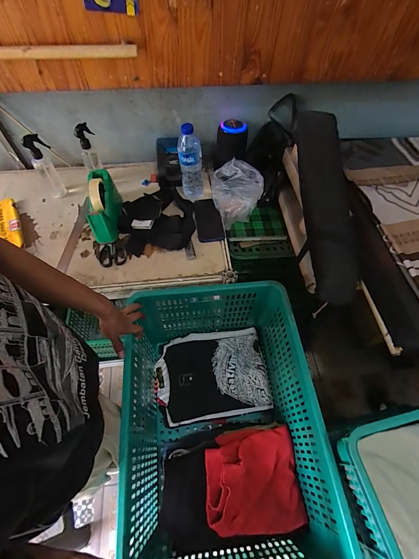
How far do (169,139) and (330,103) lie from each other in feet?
1.826

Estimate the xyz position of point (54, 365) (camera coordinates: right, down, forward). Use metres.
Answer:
(-0.197, 0.109, 0.352)

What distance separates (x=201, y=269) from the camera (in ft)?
2.482

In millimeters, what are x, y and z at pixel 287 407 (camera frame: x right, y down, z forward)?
(207, 339, 734)

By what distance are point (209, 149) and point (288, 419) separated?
3.027 feet

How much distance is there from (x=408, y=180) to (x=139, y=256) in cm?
87.1

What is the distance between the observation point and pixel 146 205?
85.3 cm

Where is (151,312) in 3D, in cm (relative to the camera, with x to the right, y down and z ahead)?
(-17.0, 9.6, 80.7)

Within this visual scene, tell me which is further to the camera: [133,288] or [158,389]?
[158,389]

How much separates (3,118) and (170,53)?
54.3cm

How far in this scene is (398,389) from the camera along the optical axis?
1.164 m

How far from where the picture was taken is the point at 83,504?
41.80 inches

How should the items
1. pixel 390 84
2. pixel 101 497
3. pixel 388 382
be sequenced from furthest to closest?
pixel 388 382 → pixel 101 497 → pixel 390 84

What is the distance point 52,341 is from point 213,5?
32.70 inches

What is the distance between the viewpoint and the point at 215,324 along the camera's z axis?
93.5 cm

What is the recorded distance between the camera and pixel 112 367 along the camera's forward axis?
1.343 meters

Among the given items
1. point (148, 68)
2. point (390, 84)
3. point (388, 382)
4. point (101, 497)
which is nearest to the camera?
point (148, 68)

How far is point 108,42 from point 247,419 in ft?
3.710

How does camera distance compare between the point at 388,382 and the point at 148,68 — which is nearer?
the point at 148,68

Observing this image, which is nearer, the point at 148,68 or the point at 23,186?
the point at 148,68

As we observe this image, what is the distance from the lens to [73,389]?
0.375m

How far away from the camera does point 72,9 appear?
63.9 centimetres

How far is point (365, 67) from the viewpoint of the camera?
773mm
